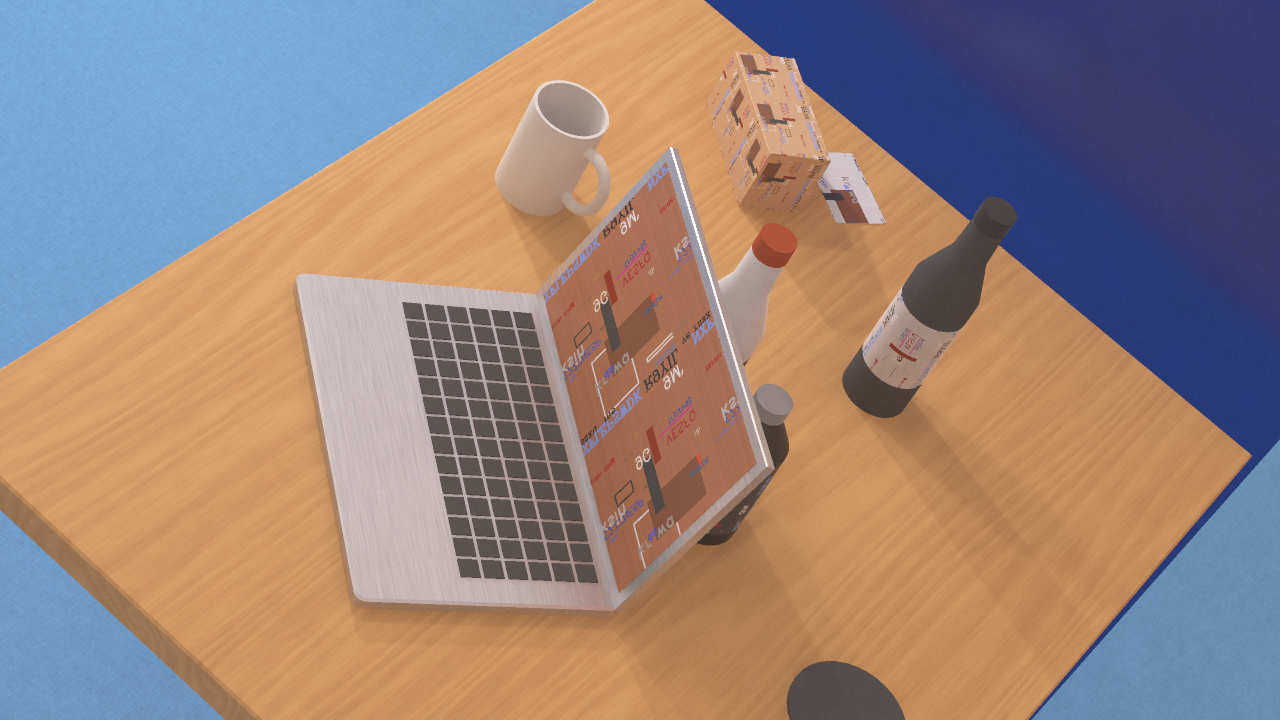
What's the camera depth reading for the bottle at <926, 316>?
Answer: The bottle at <926, 316> sits 2.23 m from the camera.
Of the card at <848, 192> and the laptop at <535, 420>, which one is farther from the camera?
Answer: Of the laptop at <535, 420> and the card at <848, 192>, the one with the larger depth is the card.
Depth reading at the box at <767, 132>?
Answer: The box at <767, 132> has a depth from the camera of 2.39 m.
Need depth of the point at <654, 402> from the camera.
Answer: The point at <654, 402> lies at roughly 2.07 m from the camera.
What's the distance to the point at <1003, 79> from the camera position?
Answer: In this image, the depth of the point at <1003, 79> is roughly 2.57 m.
